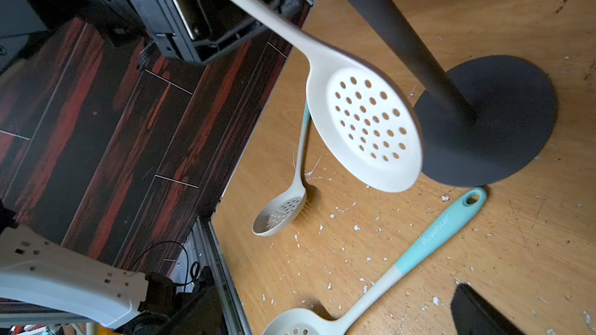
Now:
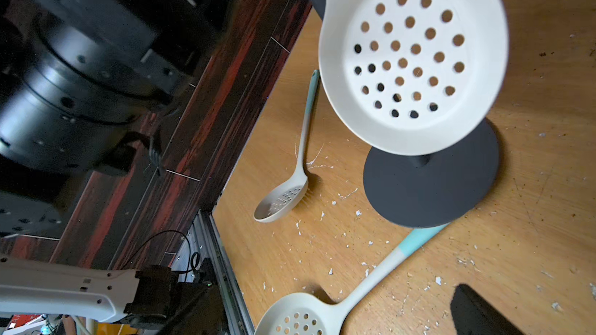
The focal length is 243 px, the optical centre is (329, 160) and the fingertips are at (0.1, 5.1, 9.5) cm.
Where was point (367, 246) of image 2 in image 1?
[365, 262]
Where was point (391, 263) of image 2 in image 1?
[389, 280]
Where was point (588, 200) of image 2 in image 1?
[582, 227]
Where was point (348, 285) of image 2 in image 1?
[347, 301]
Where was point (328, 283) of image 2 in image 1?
[327, 298]
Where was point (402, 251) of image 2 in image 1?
[399, 268]
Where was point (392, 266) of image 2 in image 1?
[390, 283]
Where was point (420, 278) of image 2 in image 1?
[418, 297]
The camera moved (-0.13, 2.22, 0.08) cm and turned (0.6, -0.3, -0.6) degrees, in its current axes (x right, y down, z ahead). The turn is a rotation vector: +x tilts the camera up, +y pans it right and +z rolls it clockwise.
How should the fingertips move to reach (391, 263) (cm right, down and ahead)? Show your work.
In image 1: (389, 280)
Lens distortion: small, but non-square pixels can throw off triangulation
Estimated depth ≈ 25.1 cm
Right of the camera ≈ 6.4 cm
Down from the camera ≈ 9.9 cm
From the fingertips = (right, down, depth) − fingertips = (6.4, 9.9, 25.1) − (0.1, 5.1, 9.5) = (6.3, 4.8, 15.6) cm
Would the fingertips close on that exact spot? no
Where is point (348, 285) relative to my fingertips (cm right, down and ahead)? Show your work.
In image 1: (347, 301)
Lens distortion: small, but non-square pixels can throw off triangulation
Estimated depth ≈ 29.3 cm
Right of the camera ≈ 2.4 cm
Down from the camera ≈ 14.0 cm
From the fingertips = (right, down, depth) − fingertips = (2.4, 14.0, 29.3) − (0.1, 5.1, 9.5) = (2.3, 8.9, 19.8) cm
Would the fingertips close on that exact spot? no
